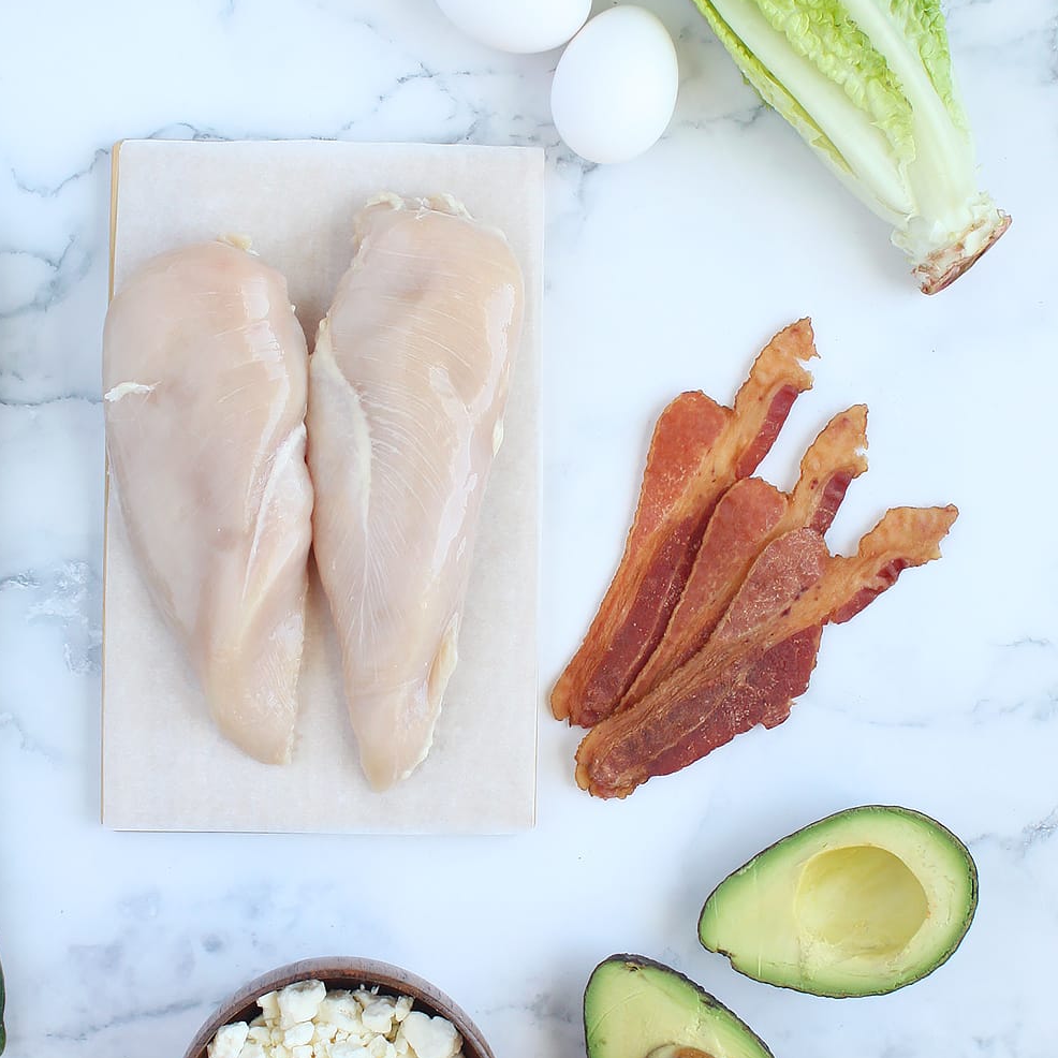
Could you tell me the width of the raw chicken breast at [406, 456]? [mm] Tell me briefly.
It measures about 62 mm.

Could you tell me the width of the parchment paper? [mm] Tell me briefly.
It measures about 154 mm.

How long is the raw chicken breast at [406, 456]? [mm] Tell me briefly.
around 201 mm

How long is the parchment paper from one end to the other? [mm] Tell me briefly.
around 248 mm

